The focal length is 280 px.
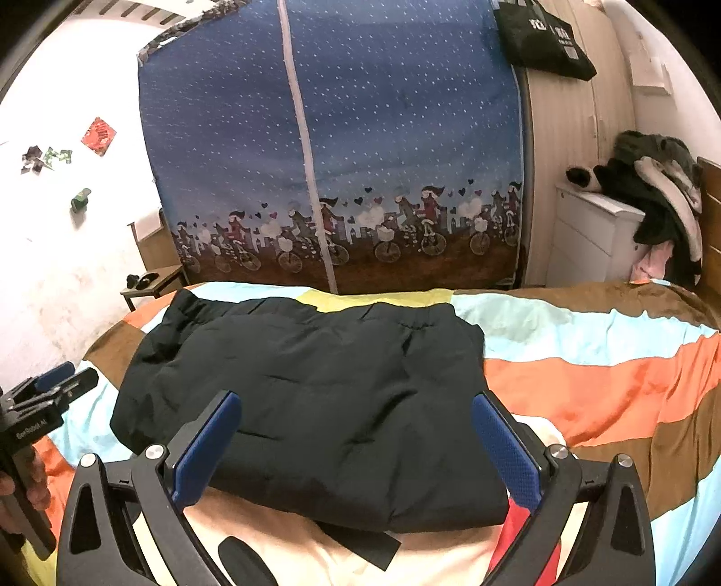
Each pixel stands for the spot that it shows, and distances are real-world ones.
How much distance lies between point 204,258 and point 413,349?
1.15 m

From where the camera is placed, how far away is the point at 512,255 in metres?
1.00

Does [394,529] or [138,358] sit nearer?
[394,529]

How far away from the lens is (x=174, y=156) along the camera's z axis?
843mm

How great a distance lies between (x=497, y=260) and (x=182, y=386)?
3.639ft

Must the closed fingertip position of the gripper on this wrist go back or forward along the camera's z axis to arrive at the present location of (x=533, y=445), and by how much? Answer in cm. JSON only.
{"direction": "back", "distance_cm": 6.1}

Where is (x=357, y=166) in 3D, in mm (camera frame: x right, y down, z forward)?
(6, -486, 821)

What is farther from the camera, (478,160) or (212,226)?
(212,226)

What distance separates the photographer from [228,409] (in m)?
0.10

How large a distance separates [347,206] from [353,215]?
0.127 feet

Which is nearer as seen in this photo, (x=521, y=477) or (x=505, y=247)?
(x=521, y=477)

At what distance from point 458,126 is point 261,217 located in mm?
776

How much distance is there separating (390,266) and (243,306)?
0.72m

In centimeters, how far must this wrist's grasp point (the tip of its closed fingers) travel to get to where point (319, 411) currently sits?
13.1

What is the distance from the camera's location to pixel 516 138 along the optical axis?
738 mm

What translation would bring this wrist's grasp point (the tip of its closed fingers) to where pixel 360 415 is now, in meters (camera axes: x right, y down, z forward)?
(0.003, 0.056, 0.113)

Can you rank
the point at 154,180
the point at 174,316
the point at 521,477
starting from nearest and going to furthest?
the point at 521,477 < the point at 174,316 < the point at 154,180

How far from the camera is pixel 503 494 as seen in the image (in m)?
0.19

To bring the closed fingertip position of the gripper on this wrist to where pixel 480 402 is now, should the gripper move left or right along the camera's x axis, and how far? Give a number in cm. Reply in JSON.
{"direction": "right", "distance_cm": 5.0}

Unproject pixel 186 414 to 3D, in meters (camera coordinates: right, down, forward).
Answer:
(-0.184, 0.110, 0.249)

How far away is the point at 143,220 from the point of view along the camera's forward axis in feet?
3.78

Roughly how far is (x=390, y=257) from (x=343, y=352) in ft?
2.47

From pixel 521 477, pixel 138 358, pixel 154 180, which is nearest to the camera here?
pixel 521 477

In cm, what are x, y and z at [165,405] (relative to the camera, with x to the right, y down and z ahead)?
(-23.0, 11.1, 26.5)

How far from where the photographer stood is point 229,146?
813 mm

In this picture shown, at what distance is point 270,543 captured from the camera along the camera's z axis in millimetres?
218

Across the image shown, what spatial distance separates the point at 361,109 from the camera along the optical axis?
28.32 inches
